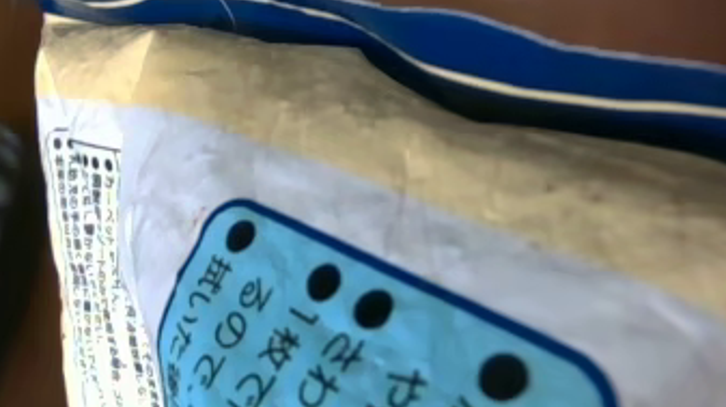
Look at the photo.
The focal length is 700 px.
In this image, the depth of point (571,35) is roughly 304 mm.
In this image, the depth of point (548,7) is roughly 317 mm.
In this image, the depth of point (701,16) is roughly 274 mm.
